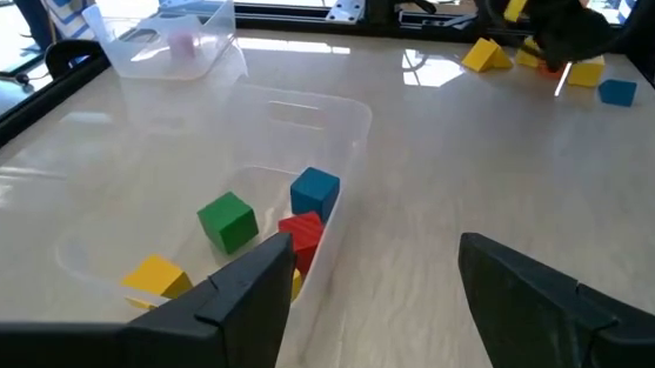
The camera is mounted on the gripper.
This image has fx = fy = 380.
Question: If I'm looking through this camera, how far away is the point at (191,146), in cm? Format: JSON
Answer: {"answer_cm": 39.4}

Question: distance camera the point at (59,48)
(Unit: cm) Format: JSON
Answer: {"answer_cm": 50.1}

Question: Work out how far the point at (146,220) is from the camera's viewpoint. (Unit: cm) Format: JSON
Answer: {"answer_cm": 32.1}

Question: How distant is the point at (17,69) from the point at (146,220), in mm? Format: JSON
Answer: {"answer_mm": 3015}

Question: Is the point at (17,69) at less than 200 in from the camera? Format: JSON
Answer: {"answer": true}

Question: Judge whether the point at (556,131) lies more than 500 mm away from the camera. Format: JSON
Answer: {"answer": false}

